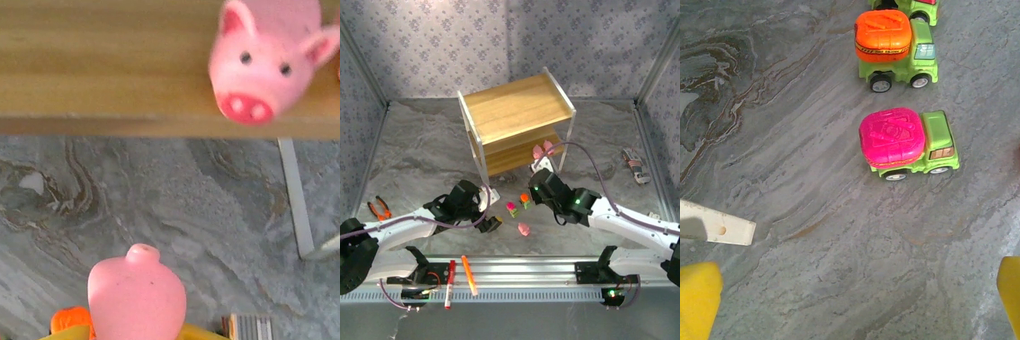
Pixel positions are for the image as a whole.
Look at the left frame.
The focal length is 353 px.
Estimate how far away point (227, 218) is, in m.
0.277
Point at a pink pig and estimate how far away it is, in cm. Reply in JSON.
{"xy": [135, 299], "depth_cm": 7.8}
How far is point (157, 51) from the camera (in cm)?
12.8
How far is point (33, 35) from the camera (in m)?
0.131
